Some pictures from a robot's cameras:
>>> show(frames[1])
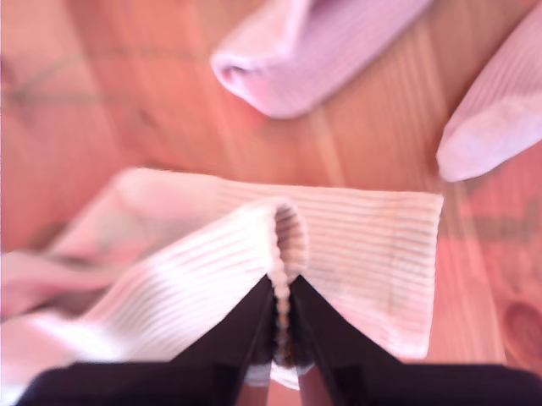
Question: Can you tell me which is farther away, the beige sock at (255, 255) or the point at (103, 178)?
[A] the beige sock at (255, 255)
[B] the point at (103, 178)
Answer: [B] the point at (103, 178)

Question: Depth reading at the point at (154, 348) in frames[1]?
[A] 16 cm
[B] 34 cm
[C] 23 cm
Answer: [A] 16 cm

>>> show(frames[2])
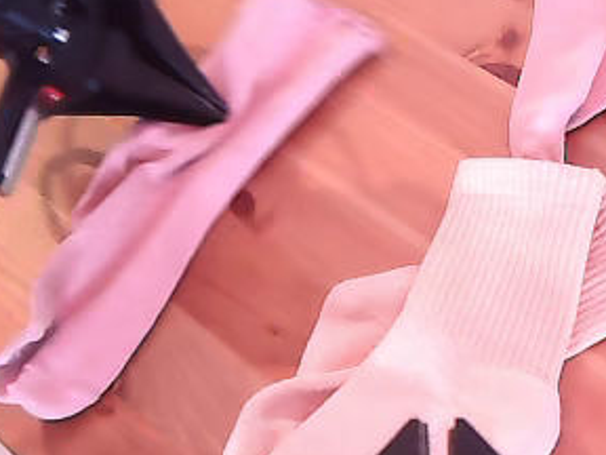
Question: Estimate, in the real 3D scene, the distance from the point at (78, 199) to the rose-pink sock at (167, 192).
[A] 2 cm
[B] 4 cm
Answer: [B] 4 cm

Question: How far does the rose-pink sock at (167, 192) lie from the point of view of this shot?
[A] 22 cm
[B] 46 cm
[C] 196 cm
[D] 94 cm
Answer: [B] 46 cm

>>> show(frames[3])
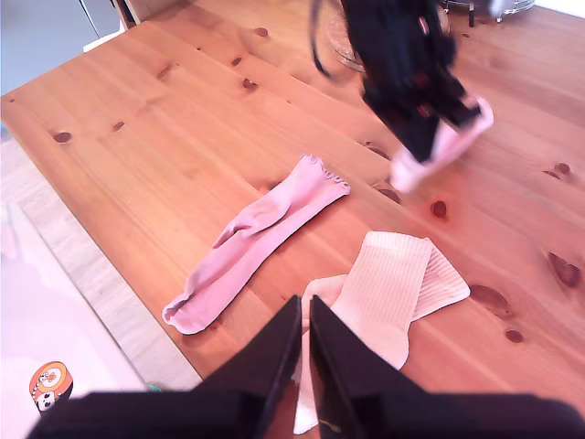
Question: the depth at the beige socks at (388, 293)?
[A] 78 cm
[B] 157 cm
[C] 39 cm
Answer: [C] 39 cm

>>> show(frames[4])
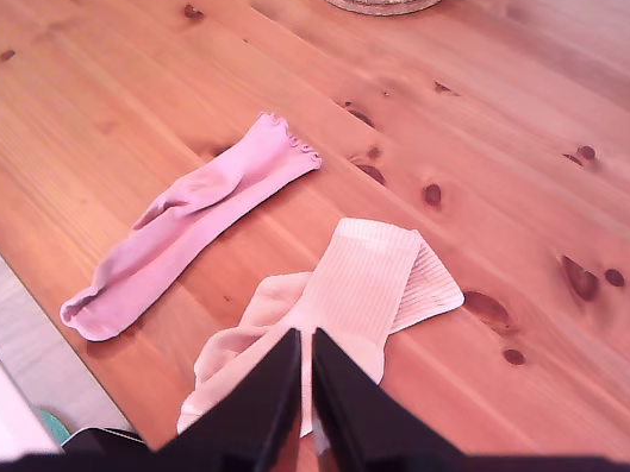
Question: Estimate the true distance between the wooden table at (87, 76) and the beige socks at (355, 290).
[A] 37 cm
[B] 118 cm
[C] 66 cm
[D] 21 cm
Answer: [A] 37 cm

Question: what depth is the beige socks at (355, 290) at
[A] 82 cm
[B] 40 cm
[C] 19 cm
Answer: [B] 40 cm

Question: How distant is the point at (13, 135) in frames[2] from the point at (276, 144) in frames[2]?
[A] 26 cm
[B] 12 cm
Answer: [B] 12 cm

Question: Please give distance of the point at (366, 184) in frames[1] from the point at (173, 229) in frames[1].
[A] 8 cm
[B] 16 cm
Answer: [A] 8 cm

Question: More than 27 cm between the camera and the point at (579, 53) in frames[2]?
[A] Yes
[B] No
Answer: [A] Yes

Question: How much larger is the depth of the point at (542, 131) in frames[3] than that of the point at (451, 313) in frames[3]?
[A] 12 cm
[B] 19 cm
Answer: [A] 12 cm

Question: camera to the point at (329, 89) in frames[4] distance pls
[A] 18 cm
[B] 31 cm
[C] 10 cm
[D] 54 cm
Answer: [D] 54 cm

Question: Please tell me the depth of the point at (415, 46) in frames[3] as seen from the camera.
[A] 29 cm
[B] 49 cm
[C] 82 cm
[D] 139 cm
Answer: [A] 29 cm

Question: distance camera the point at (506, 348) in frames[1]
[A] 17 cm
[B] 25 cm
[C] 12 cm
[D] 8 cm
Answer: [A] 17 cm

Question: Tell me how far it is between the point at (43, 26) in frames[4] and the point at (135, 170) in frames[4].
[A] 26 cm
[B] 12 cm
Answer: [A] 26 cm

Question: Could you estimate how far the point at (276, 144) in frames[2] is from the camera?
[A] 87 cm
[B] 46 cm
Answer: [B] 46 cm

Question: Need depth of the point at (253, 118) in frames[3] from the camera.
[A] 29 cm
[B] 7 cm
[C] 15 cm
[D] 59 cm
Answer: [D] 59 cm

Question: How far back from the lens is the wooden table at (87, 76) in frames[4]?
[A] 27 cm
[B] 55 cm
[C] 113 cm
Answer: [B] 55 cm

